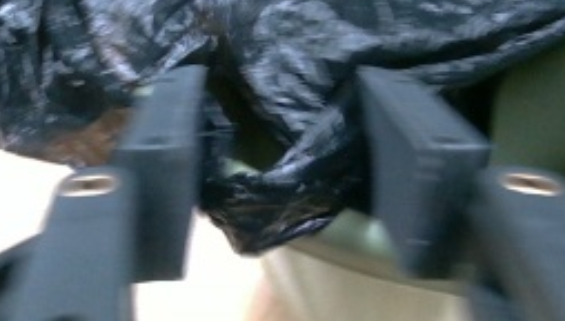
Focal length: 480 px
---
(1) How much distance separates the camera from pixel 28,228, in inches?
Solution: 14.1 inches
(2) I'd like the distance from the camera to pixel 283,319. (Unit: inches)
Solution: 11.4 inches
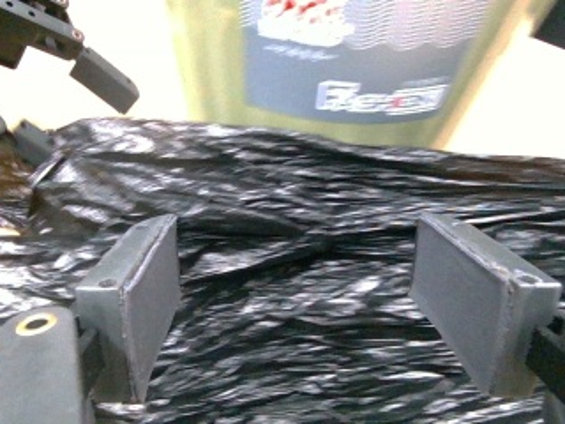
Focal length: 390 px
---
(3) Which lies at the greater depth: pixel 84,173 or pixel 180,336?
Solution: Pixel 84,173
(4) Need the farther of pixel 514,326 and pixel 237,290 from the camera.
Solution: Pixel 237,290
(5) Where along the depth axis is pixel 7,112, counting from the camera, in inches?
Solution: 10.3 inches
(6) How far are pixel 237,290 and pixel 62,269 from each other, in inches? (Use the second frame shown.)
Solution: 3.3 inches
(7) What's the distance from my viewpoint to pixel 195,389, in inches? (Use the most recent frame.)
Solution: 5.8 inches
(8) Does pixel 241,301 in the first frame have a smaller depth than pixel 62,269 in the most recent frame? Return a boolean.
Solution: False
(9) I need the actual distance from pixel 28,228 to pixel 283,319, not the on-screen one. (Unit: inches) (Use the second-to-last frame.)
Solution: 8.2 inches
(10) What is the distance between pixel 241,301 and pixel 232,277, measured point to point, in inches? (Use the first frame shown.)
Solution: 0.7 inches
